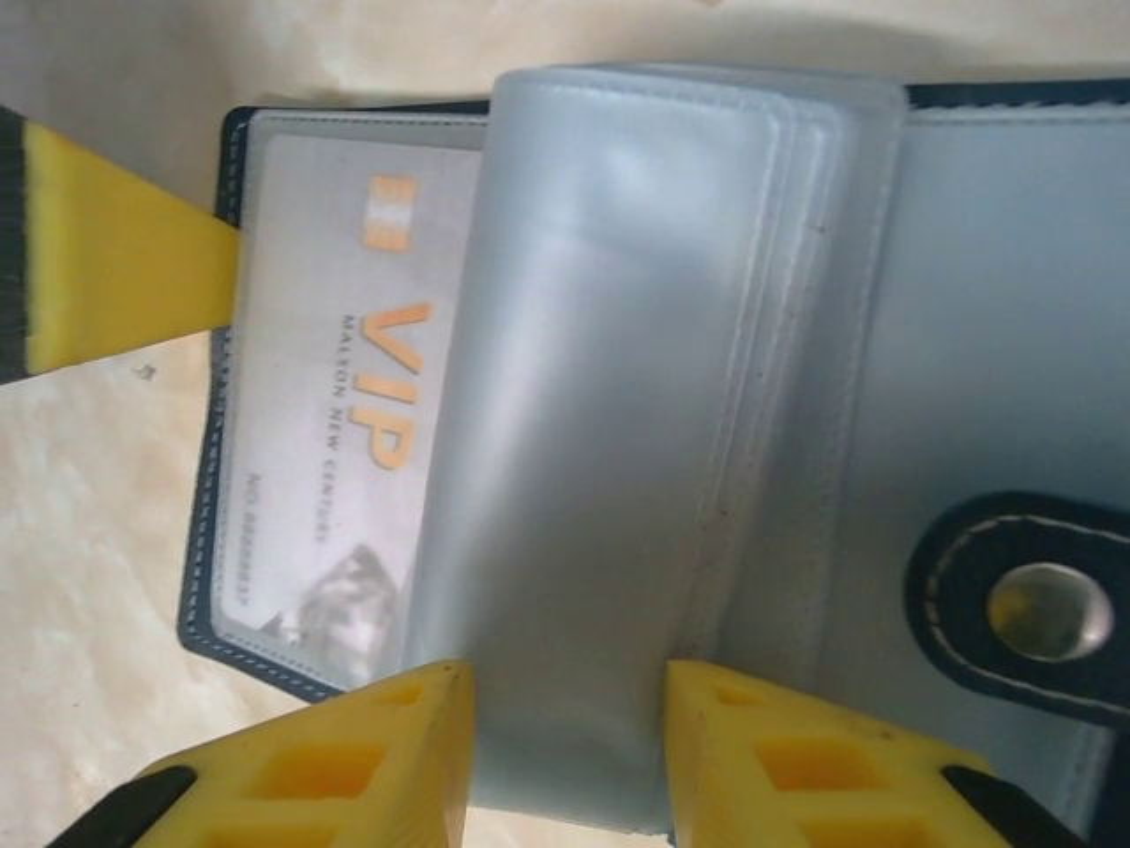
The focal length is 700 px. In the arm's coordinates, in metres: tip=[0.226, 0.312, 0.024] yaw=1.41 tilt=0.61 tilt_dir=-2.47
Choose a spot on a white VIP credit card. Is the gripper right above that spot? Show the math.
White VIP credit card: at (355, 225)
Where the gripper would land: (570, 694)
Offset right in the picture ≈ -0.039 m
Offset up in the picture ≈ 0.068 m
Picture right, in the arm's axes = (cos(yaw), sin(yaw)) = (cos(1.41), sin(1.41)) = (0.160, 0.987)
Picture up, in the arm's axes = (-sin(yaw), cos(yaw)) = (-0.987, 0.160)
Move = offset right * picture right + offset up * picture up = -0.039 * (0.160, 0.987) + 0.068 * (-0.987, 0.160) = (-0.073, -0.028) m
Target = tip + move = (0.226, 0.312) + (-0.073, -0.028) = (0.153, 0.284) m
Distance to move = sqrt((-0.073)^2 + (-0.028)^2) = 0.078 m
Lined up (within 0.02 m)? 0.078 >= 0.02, so no
